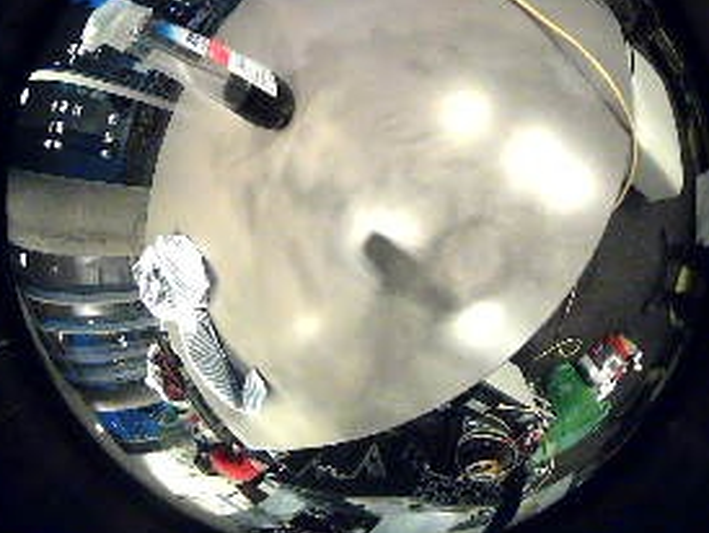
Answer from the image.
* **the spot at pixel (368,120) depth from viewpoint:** 12.2 cm
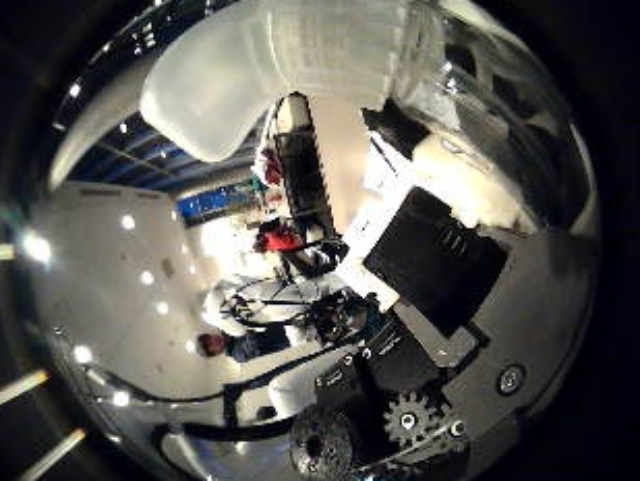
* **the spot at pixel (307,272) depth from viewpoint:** 95.3 cm
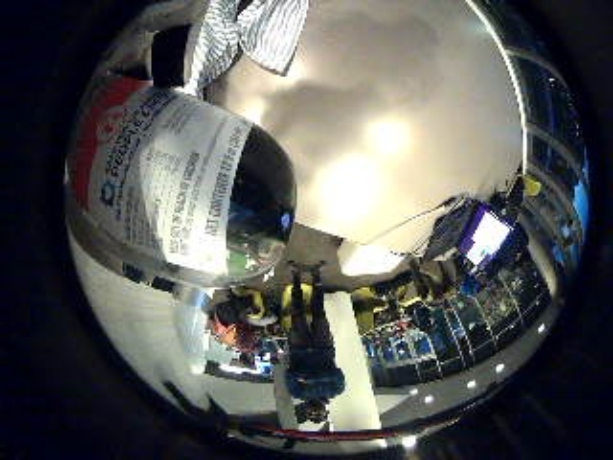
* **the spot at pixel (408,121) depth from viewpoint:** 26.1 cm
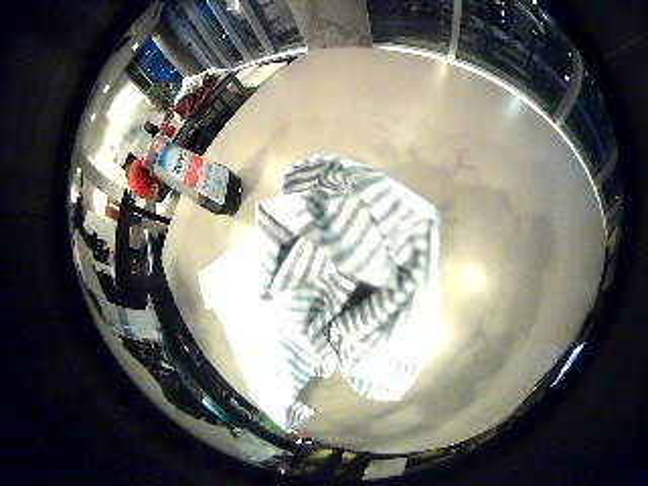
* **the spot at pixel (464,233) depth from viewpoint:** 15.2 cm
